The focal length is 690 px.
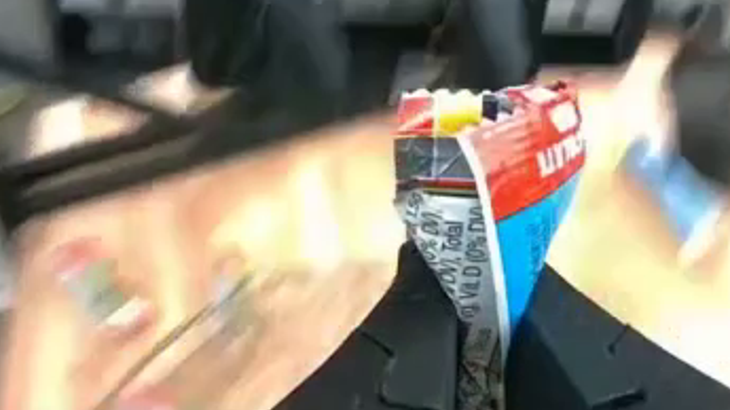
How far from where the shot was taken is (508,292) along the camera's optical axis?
8.3 centimetres

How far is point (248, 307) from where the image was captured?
59.0cm

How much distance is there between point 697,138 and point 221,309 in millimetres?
412

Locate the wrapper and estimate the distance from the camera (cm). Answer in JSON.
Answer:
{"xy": [487, 210], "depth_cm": 8.1}

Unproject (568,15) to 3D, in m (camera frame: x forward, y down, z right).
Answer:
(0.227, -0.064, 0.069)

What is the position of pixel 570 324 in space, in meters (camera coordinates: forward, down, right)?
(0.075, 0.013, 0.023)

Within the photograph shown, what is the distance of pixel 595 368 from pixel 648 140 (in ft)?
2.009

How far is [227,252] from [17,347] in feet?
0.609

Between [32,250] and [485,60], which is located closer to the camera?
[485,60]

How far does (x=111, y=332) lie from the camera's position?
0.601 metres

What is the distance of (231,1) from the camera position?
191 mm

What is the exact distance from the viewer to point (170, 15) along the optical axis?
211mm

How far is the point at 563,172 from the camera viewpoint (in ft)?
0.285

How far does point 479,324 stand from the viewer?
0.283 feet

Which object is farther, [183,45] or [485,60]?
[183,45]

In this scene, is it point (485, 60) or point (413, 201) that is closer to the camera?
point (413, 201)

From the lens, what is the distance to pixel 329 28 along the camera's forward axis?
15.2cm

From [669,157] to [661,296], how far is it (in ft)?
0.438
